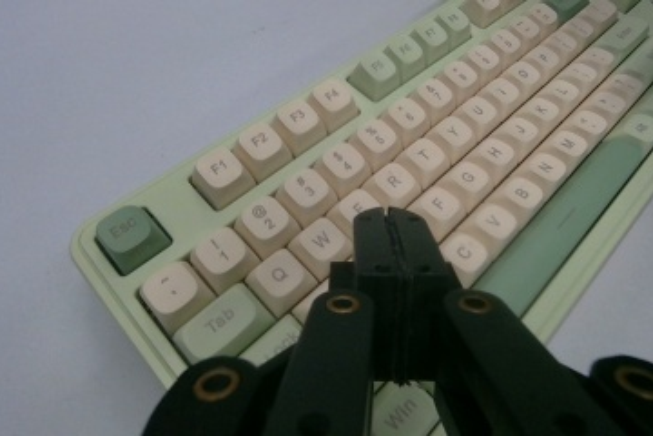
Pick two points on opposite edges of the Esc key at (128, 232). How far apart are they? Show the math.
Real size ≈ 1.9 cm
Edge pixels: (114, 213), (148, 260)
Size in the image = √((148 - 114)² + (260 - 213)²) = 58 px
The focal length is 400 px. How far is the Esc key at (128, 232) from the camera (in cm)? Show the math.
Distance from the camera = focal length × real size / size in the image = 400 × 1.9 / 58 = 13.1 cm
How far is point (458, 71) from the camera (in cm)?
18.3
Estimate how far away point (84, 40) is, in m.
0.24
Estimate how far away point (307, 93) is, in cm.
17.8
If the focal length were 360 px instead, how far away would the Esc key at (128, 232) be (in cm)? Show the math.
Distance from the camera = focal length × real size / size in the image = 360 × 1.9 / 58 = 11.8 cm
